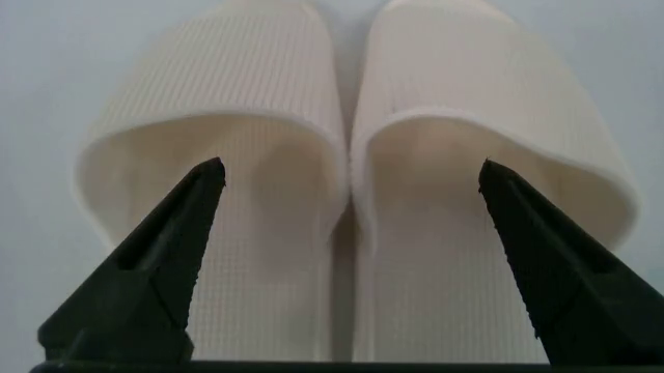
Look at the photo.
Q: Need depth of the surface at 560,47 from the camera. Round it.
A: 23 centimetres.
Q: What's the camera depth reading for the surface at 338,26? Round it.
A: 23 centimetres.
Q: Estimate the real-world distance between the surface at 560,47 and the surface at 335,33. Round it.
A: 15 centimetres.
